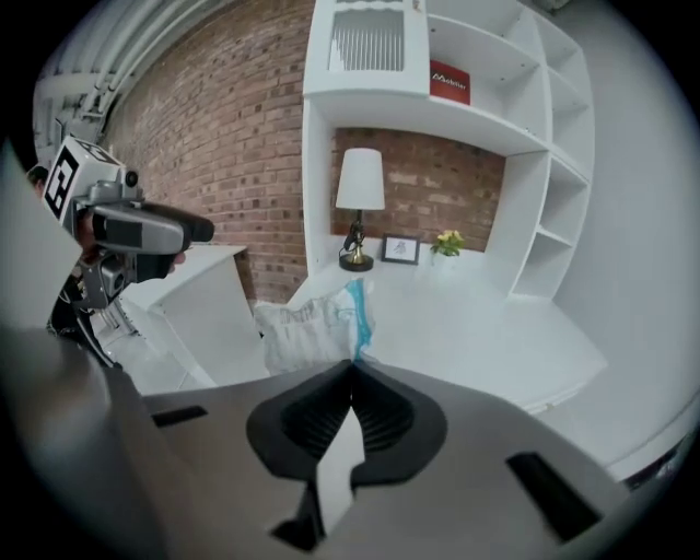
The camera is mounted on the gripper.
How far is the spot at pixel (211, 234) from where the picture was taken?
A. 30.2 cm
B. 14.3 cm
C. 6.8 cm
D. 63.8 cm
B.

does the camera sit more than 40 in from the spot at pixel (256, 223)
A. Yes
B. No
B.

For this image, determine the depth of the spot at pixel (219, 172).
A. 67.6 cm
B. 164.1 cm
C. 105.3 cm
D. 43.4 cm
A.

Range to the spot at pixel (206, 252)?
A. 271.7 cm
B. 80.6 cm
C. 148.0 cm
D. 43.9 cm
B.

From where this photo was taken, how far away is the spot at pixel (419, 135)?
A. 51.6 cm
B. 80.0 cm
A.

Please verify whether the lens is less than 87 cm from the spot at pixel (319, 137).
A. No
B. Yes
B.

